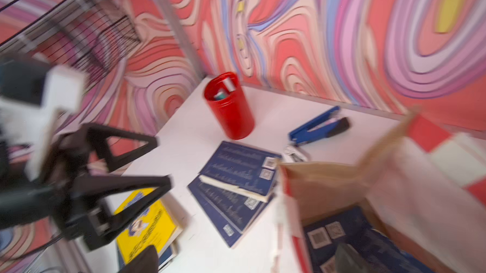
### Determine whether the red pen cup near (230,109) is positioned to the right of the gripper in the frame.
Nope.

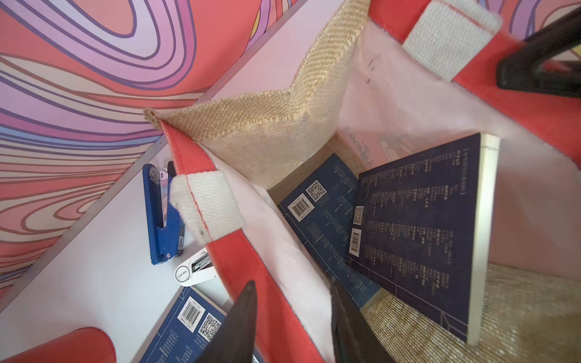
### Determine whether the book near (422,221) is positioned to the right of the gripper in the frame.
Yep.

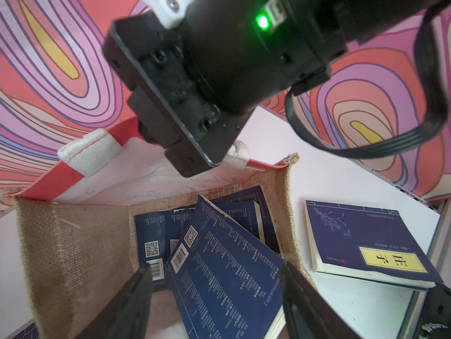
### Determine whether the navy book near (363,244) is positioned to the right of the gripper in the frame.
Yep.

